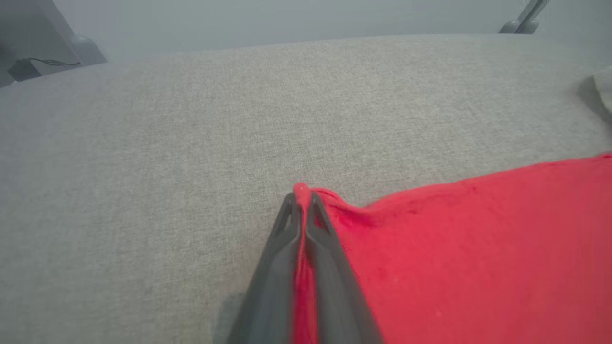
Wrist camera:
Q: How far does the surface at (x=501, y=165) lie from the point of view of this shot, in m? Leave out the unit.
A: 0.147
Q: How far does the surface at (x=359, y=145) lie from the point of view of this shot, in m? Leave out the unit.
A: 0.152
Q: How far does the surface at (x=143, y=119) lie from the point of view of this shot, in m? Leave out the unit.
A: 0.160
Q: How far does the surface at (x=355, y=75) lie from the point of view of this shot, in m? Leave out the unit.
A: 0.195
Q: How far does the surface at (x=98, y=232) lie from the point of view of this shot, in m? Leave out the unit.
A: 0.117
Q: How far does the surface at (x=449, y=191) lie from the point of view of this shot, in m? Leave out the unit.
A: 0.132
